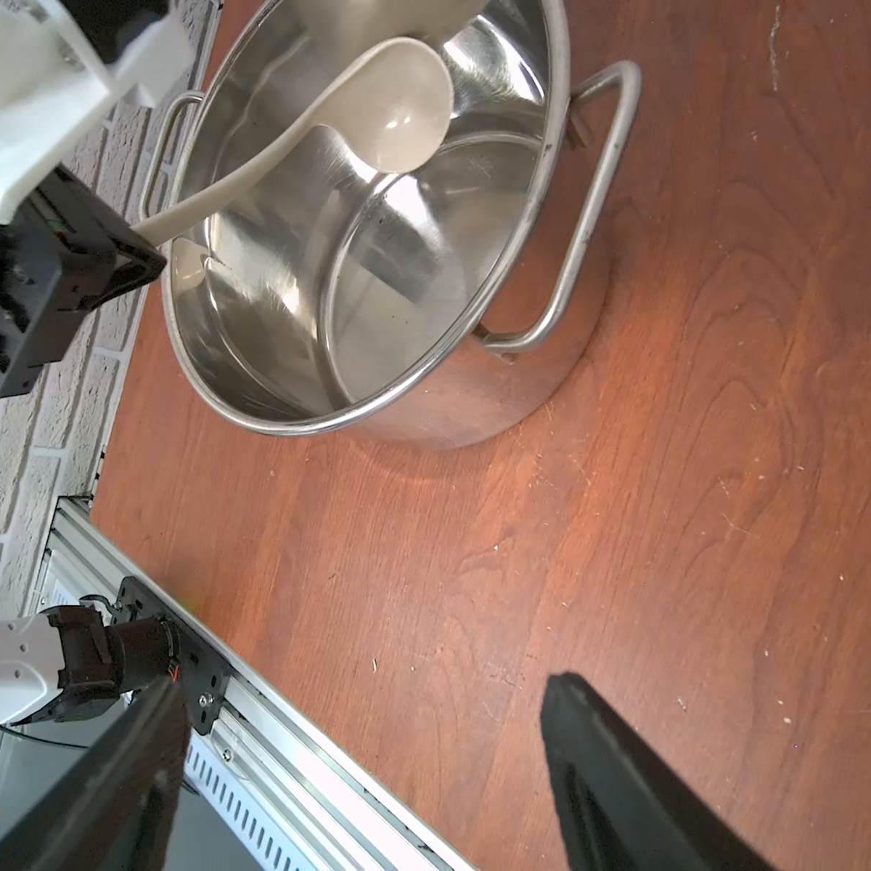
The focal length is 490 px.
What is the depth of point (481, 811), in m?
0.332
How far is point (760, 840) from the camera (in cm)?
25.4
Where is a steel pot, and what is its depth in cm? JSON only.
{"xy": [389, 303], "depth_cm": 41.9}
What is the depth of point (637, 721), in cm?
29.0
